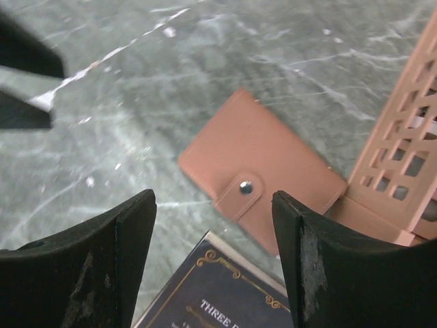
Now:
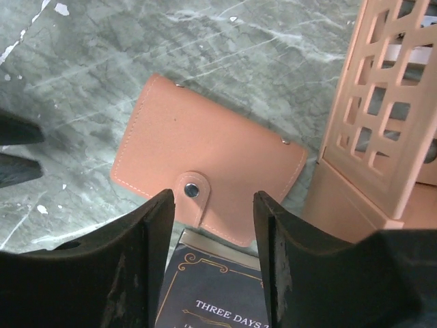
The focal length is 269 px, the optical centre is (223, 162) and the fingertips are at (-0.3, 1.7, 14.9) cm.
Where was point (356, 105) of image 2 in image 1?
[382, 154]
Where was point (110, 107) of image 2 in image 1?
[179, 111]
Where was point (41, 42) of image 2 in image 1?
[144, 50]
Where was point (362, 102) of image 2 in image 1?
[388, 152]
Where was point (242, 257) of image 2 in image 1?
[255, 268]
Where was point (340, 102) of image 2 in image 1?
[367, 151]
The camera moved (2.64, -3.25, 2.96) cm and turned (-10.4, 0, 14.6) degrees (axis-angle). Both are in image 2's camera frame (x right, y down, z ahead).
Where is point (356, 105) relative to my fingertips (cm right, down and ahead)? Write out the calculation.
Same point in image 1: (382, 154)
Lens distortion: small
Without the rotation = (382, 154) rotated by (10.4, 0, -14.6) degrees = (374, 63)
Parallax in y = 63 - 105 = -42 px
Pixels from centre = 63 - 162 = -99 px
Depth = (focal length × move down - pixels from centre × move ahead) / parallax = (269 × (-3.25) - (-99) × 2.96) / (-42) = (-874.25 - (-293.04)) / (-42) = -581.21 / (-42) = 13.8 cm
Right of the camera = (x - centre x) × depth / focal length = (356 - 223) × 13.8 / 269 = 6.8 cm
Down from the camera = (y - centre y) × depth / focal length = (105 - 162) × 13.8 / 269 = -2.9 cm
Offset = (right, down, depth) - fingertips = (6.8, -2.9, 13.8) - (-0.3, 1.7, 14.9) = (7.1, -4.6, -1.1) cm
Would closing now pinch that exact spot? no
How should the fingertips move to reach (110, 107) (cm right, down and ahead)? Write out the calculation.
Same point in image 1: (179, 111)
Lens distortion: small
Without the rotation = (179, 111) rotated by (10.4, 0, -14.6) degrees = (158, 72)
Parallax in x = 158 - 110 = 48 px
Pixels from centre = 158 - 223 = -65 px
Depth = (focal length × move right - pixels from centre × move ahead) / parallax = (269 × 2.64 - (-65) × 2.96) / 48 = (710.16 - (-192.4)) / 48 = 902.56 / 48 = 18.8 cm
Right of the camera = (x - centre x) × depth / focal length = (110 - 223) × 18.8 / 269 = -7.9 cm
Down from the camera = (y - centre y) × depth / focal length = (107 - 162) × 18.8 / 269 = -3.8 cm
Offset = (right, down, depth) - fingertips = (-7.9, -3.8, 18.8) - (-0.3, 1.7, 14.9) = (-7.6, -5.5, 3.9) cm
Would closing now pinch that exact spot? no
